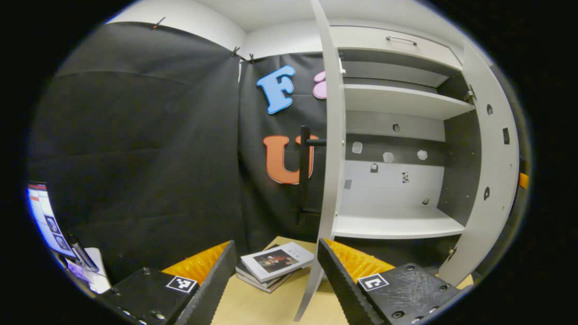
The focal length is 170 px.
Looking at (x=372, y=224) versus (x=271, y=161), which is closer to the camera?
(x=372, y=224)

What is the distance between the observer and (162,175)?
22.92 inches

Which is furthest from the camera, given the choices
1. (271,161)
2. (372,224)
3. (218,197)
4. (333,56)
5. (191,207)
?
(271,161)

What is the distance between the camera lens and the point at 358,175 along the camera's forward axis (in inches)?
24.65

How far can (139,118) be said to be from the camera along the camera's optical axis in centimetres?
46.7

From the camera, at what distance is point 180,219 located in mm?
645

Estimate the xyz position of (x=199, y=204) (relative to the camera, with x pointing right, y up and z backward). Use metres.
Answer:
(-0.455, -0.242, -0.746)

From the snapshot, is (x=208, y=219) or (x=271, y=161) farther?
(x=271, y=161)

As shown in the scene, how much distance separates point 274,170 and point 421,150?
800 millimetres

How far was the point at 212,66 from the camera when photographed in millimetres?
749

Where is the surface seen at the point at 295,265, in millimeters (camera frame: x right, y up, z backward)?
(31, -454, -537)

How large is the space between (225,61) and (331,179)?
1099 mm

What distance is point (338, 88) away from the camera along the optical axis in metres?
0.151

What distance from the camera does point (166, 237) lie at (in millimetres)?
561

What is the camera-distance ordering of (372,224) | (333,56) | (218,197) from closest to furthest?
1. (333,56)
2. (372,224)
3. (218,197)

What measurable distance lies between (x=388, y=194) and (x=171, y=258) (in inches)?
42.31

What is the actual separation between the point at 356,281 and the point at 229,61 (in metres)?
1.225

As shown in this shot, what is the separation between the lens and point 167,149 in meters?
0.600

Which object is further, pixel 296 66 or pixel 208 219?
pixel 296 66

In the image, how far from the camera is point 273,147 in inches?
39.69

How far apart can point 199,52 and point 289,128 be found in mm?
776

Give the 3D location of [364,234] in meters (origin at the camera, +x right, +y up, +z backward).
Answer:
(0.208, -0.219, -0.382)

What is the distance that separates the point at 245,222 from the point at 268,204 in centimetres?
23.8
